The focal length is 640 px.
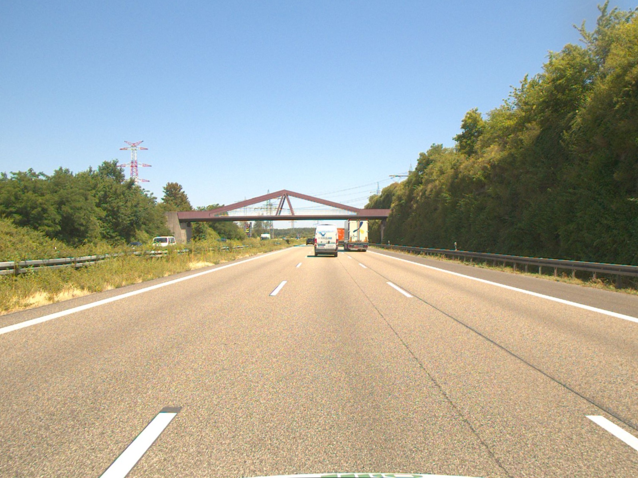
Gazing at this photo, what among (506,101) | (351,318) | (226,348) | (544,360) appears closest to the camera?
(544,360)

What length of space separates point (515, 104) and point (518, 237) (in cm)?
1284

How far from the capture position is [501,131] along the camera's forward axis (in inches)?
1900

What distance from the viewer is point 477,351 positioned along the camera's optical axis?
8880 millimetres

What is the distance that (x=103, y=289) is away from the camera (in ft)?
60.3

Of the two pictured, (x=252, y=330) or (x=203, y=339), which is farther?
(x=252, y=330)

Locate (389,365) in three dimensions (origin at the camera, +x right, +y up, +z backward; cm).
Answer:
(87, -147, -786)

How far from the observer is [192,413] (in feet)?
18.4

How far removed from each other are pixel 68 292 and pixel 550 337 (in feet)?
39.0

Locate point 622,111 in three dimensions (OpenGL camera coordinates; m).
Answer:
(13.64, 5.47, -28.55)

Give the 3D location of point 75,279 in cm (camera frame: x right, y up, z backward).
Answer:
(-718, -116, -1928)

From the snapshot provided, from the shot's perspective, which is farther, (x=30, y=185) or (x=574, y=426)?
(x=30, y=185)

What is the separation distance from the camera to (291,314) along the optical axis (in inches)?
511

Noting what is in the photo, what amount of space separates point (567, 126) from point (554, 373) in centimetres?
3104

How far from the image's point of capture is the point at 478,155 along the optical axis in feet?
188

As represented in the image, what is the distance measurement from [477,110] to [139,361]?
60849 mm

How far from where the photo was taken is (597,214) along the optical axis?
2855 centimetres

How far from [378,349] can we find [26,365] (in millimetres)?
4452

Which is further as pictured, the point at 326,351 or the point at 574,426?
the point at 326,351

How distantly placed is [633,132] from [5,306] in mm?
24799

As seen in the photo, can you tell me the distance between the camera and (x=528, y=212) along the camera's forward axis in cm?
3827

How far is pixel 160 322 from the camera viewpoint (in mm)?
11578

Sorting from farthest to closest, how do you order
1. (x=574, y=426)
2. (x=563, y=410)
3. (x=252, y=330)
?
1. (x=252, y=330)
2. (x=563, y=410)
3. (x=574, y=426)
